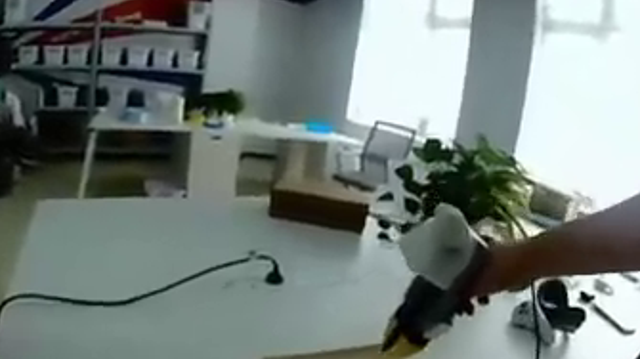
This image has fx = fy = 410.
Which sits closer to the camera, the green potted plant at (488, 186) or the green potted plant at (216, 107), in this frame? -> The green potted plant at (488, 186)
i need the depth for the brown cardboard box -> 120.7 cm
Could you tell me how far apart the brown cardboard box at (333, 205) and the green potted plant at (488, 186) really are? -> 47.5 cm
